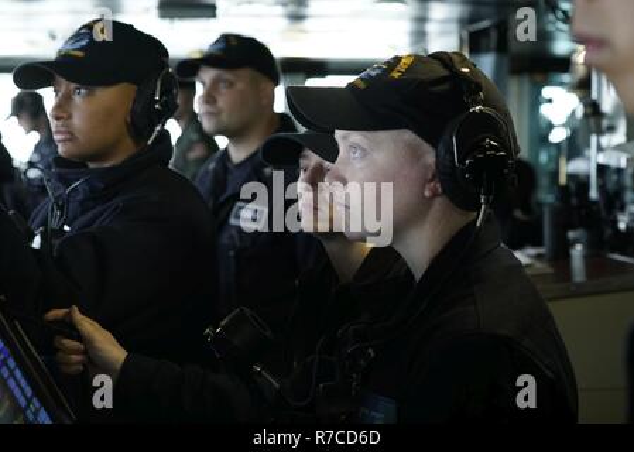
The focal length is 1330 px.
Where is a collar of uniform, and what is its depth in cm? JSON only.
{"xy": [458, 256], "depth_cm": 156.2}
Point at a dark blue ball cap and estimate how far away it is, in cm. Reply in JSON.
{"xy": [400, 98], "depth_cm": 157.7}
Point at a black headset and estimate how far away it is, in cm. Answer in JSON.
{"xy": [475, 147], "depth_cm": 154.0}
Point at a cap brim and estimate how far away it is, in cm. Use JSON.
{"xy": [328, 109], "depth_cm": 164.2}
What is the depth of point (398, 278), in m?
1.73
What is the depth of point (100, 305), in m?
1.84
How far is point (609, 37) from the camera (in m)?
1.13
